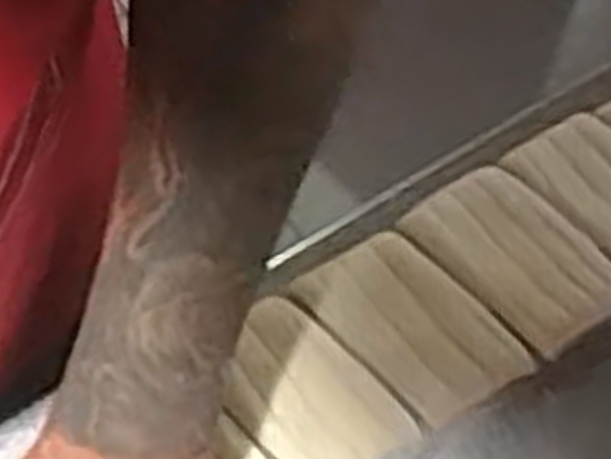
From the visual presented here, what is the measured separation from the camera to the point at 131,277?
0.439m

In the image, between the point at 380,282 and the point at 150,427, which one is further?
the point at 380,282

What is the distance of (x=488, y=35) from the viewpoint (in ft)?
5.471

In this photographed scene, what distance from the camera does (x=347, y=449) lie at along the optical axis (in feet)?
1.813

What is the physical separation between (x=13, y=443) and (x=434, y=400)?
6.97 inches

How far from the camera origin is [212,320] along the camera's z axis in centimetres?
44.5

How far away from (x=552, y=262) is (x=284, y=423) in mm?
138

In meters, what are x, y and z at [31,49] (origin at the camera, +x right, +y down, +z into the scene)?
(-0.078, -0.051, 0.373)

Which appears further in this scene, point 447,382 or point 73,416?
point 447,382

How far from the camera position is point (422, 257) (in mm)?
586

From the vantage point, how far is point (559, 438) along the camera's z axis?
22.18 inches

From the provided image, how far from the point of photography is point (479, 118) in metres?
1.612

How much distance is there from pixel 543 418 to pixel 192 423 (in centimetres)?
17.6

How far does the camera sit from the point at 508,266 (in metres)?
0.585

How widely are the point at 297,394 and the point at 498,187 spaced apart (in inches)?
5.28

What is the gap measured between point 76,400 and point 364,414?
150 mm

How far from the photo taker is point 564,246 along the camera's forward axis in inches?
23.29

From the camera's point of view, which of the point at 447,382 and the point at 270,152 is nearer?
the point at 270,152

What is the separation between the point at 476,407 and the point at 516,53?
44.96 inches

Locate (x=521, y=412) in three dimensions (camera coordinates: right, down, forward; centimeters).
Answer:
(9.0, 7.6, 56.4)

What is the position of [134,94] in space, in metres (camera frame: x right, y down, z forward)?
(-0.057, -0.045, 0.439)
